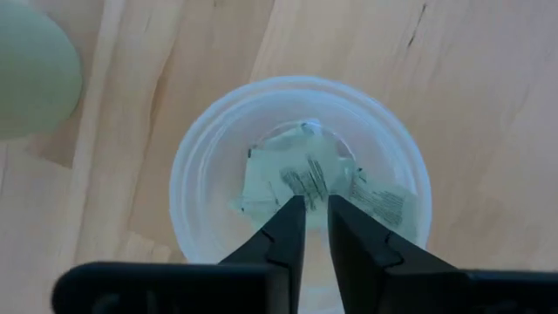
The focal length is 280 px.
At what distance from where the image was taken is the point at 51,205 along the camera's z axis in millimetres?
190

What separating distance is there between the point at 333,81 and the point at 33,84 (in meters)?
0.149

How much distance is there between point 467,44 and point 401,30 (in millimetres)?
35

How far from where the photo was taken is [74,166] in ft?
0.598

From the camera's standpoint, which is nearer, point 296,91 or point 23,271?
point 296,91

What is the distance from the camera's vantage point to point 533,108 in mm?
148

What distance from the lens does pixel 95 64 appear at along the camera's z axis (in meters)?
0.168

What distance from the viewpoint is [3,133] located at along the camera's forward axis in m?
0.134

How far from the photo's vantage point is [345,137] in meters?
0.158

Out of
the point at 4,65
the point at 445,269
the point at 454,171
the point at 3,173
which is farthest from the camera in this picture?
the point at 3,173

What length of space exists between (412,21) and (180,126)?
142 millimetres

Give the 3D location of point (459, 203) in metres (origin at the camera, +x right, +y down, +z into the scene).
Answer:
(0.102, 0.025, 0.161)

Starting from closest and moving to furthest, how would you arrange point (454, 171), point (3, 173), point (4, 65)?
1. point (4, 65)
2. point (454, 171)
3. point (3, 173)

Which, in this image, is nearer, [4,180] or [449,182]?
[449,182]

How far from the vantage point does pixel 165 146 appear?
0.569 ft

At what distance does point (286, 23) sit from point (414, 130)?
0.301 ft

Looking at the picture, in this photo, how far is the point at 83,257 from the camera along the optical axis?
7.67 inches

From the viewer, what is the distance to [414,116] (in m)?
0.155

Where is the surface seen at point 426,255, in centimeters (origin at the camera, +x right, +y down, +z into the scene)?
(3.2, 2.1, 6.2)

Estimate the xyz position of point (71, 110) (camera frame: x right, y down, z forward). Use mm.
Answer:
(-130, -31, 172)

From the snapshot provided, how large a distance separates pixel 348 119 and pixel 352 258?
9.7 cm

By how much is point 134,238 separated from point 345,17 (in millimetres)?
189

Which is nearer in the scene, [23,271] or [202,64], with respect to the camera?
[202,64]
